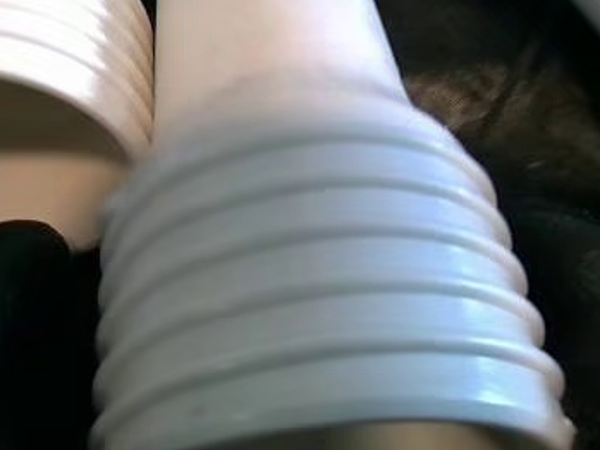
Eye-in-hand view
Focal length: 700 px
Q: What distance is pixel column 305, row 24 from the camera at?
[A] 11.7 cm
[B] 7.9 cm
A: [B] 7.9 cm
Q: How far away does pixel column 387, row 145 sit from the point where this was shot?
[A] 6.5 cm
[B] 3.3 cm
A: [A] 6.5 cm
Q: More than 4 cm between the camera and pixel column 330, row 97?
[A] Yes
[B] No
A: [A] Yes
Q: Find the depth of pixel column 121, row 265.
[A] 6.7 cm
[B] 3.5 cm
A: [A] 6.7 cm
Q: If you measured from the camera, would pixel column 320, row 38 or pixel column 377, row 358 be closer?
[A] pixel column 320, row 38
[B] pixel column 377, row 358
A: [B] pixel column 377, row 358
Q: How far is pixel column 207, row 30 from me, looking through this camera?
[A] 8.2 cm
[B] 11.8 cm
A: [A] 8.2 cm
